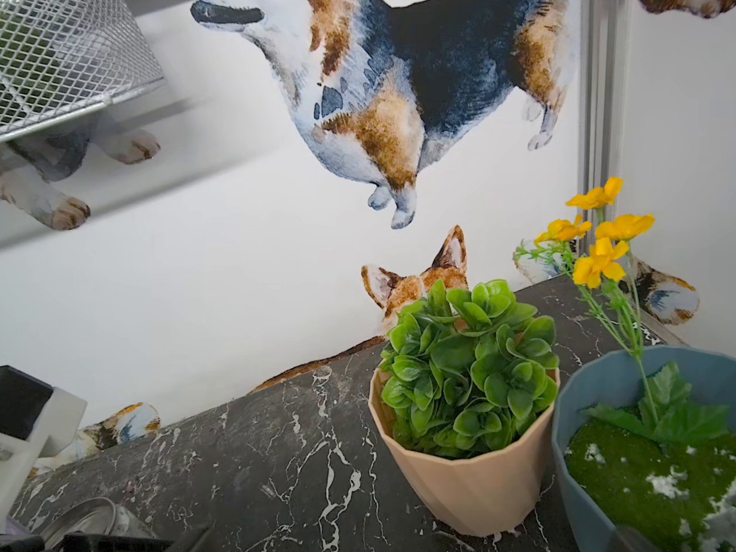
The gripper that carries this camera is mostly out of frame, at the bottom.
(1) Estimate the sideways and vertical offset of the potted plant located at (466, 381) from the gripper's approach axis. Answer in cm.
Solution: right by 3.2 centimeters and down by 5.3 centimeters
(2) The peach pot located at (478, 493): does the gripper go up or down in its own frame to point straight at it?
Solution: down
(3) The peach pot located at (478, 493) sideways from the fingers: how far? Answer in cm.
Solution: right by 4.1 centimeters
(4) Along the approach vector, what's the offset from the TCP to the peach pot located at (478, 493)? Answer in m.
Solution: 0.119 meters
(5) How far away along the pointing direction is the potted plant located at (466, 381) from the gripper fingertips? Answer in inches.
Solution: 5.6 inches
